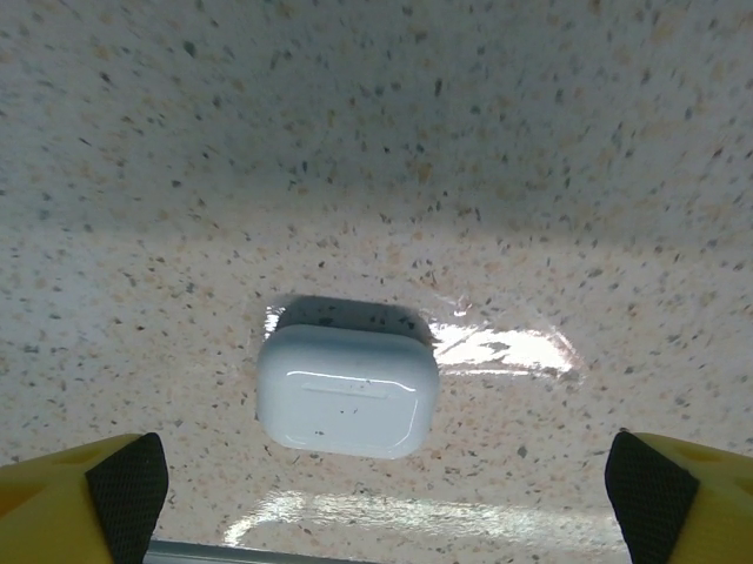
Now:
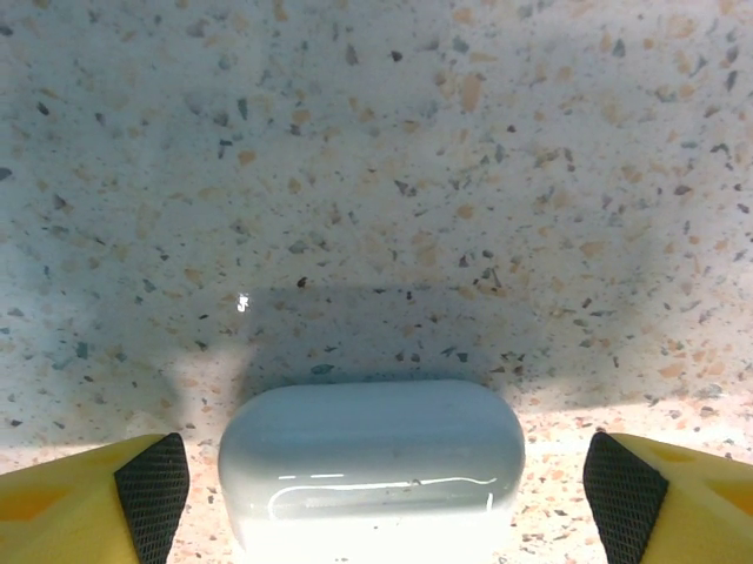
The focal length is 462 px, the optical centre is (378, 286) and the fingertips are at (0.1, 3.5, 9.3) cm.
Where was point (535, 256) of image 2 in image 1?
[457, 267]
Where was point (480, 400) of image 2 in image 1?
[415, 347]
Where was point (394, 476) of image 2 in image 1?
[355, 375]
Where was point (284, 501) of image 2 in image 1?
[291, 380]
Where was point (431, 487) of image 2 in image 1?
[376, 386]
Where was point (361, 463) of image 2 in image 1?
[338, 365]
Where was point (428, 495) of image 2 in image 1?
[375, 393]
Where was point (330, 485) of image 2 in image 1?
[318, 373]
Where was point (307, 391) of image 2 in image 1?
[314, 328]
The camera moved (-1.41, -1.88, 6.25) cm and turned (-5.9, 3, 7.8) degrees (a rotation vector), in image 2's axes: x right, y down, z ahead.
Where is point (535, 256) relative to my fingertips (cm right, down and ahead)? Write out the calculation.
Same point in image 1: (457, 267)
Lens distortion: small
Corrected for the turn = (457, 267) rotated by (5.9, -3, -7.8) degrees = (427, 210)
Shift in x = 427 - 535 = -108 px
Pixels from centre = 427 - 378 = 49 px
Depth = (focal length * move right - pixels from centre * move ahead) / shift = (462 * (-1.41) - 49 * 6.25) / (-108) = (-651.42 - 306.25) / (-108) = -957.67 / (-108) = 8.9 cm
Right of the camera = (x - centre x) * depth / focal length = (535 - 378) * 8.9 / 462 = 3.0 cm
Down from the camera = (y - centre y) * depth / focal length = (256 - 286) * 8.9 / 462 = -0.6 cm
From the fingertips = (right, down, depth) - fingertips = (3.0, -0.6, 8.9) - (0.1, 3.5, 9.3) = (2.9, -4.1, -0.4) cm
Between the fingers? no
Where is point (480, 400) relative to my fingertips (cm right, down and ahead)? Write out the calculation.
Same point in image 1: (415, 347)
Lens distortion: small
Corrected for the turn = (415, 347) rotated by (5.9, -3, -7.8) degrees = (395, 295)
Shift in y = 295 - 400 = -105 px
Pixels from centre = 295 - 286 = 9 px
Depth = (focal length * move down - pixels from centre * move ahead) / shift = (462 * (-1.88) - 9 * 6.25) / (-105) = (-868.56 - 56.25) / (-105) = -924.81 / (-105) = 8.8 cm
Right of the camera = (x - centre x) * depth / focal length = (480 - 378) * 8.8 / 462 = 1.9 cm
Down from the camera = (y - centre y) * depth / focal length = (400 - 286) * 8.8 / 462 = 2.2 cm
From the fingertips = (right, down, depth) - fingertips = (1.9, 2.2, 8.8) - (0.1, 3.5, 9.3) = (1.8, -1.3, -0.5) cm
Between the fingers? maybe
